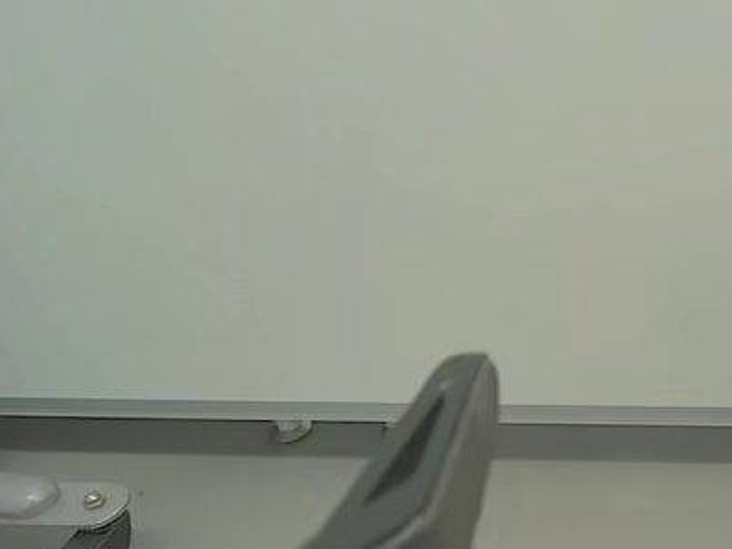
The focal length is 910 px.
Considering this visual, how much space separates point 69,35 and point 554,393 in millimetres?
443

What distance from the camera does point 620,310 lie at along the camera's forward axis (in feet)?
2.28

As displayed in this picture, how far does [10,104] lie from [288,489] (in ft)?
1.25

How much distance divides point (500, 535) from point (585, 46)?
1.310ft

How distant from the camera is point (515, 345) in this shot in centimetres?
73.9

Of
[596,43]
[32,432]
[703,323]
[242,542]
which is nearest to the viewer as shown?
[596,43]

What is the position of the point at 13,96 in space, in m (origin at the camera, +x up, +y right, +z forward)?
(0.128, -0.245, 0.757)

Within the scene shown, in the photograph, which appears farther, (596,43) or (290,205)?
(290,205)

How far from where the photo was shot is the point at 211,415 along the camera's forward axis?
0.87 meters

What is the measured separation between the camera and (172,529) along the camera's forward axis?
848mm

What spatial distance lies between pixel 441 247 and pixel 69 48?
29.2 centimetres

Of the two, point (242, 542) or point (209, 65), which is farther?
point (242, 542)

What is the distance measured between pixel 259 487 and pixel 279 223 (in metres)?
0.26

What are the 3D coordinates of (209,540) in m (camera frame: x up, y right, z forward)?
(-0.226, -0.127, 0.824)

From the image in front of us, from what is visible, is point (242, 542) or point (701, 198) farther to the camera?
point (242, 542)

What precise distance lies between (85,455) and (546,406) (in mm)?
459

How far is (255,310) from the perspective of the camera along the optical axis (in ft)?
2.62

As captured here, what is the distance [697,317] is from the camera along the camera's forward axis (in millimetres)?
676

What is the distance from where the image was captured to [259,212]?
2.450 ft

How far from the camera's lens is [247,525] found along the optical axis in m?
0.83

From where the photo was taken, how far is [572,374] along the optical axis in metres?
0.74

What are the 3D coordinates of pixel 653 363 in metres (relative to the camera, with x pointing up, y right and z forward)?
(-0.074, 0.229, 0.710)

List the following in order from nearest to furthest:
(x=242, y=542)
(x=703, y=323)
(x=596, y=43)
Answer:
(x=596, y=43) < (x=703, y=323) < (x=242, y=542)
